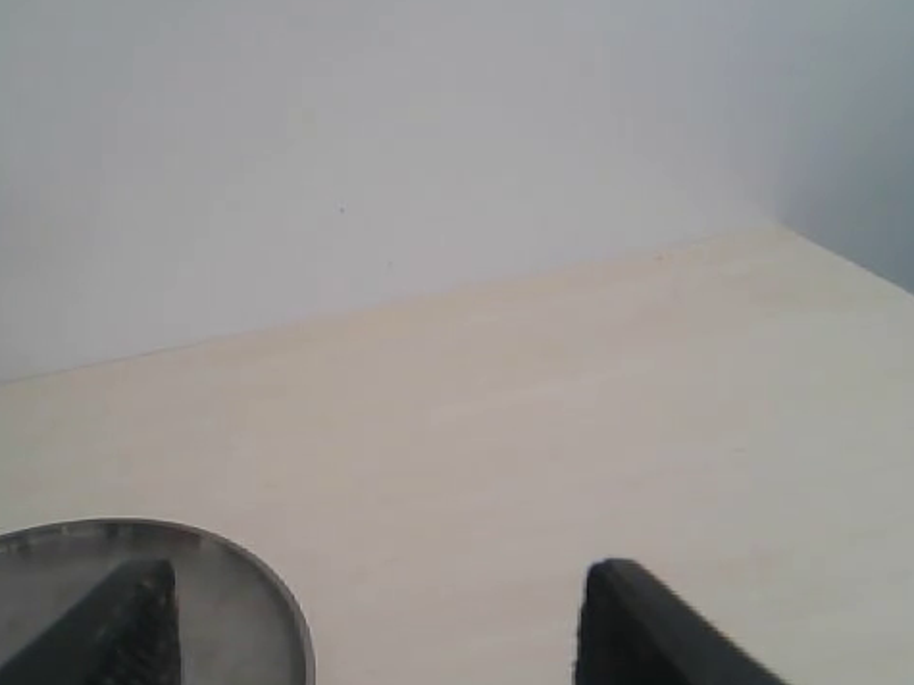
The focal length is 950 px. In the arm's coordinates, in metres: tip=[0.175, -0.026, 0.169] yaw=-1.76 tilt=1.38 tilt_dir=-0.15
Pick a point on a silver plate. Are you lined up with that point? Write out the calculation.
Silver plate: pixel (253, 680)
Spot straight below the gripper: below the image
Gap right in the image ≈ -0.082 m
Gap up in the image ≈ 0.181 m
Image right, in the arm's axes = (cos(yaw), sin(yaw)) = (cos(-1.76), sin(-1.76)) = (-0.188, -0.982)
Image up, in the arm's axes = (-sin(yaw), cos(yaw)) = (0.982, -0.188)
Move = gap right × image right + gap up × image up = -0.082 × (-0.188, -0.982) + 0.181 × (0.982, -0.188) = (0.193, 0.046) m
Target = tip + move = (0.175, -0.026) + (0.193, 0.046) = (0.368, 0.020) m
Length of the move = √(0.193² + 0.046²) = 0.198 m
Lined up (within 0.02 m)? 0.198 ≥ 0.02, so no
